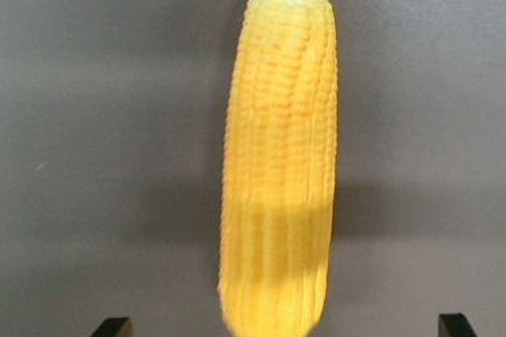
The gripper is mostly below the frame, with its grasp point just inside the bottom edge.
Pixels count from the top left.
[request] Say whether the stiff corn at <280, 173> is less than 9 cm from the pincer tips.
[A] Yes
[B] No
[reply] [A]
